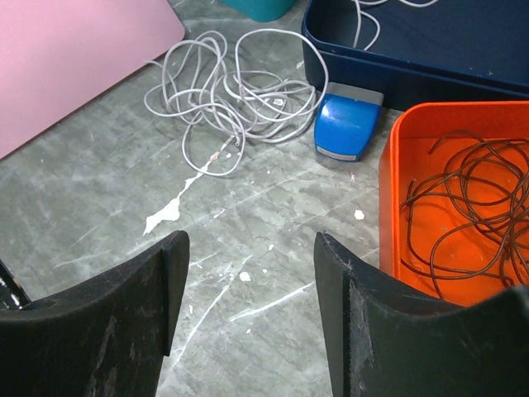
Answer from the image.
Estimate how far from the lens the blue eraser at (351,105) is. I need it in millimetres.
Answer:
260 millimetres
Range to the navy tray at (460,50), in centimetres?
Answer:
27.8 centimetres
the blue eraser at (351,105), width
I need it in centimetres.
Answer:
4.2 centimetres
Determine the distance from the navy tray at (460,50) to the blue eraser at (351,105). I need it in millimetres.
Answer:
104 millimetres
